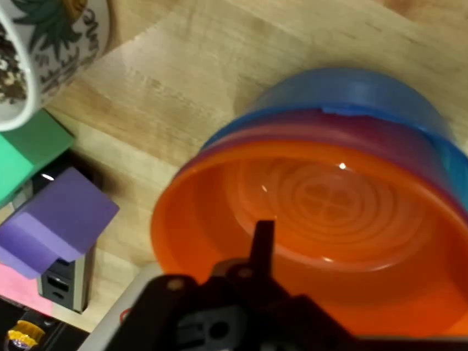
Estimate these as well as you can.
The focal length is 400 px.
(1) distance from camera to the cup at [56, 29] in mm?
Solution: 150 millimeters
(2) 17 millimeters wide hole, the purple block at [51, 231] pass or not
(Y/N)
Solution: N
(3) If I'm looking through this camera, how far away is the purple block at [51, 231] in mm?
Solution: 218 millimeters
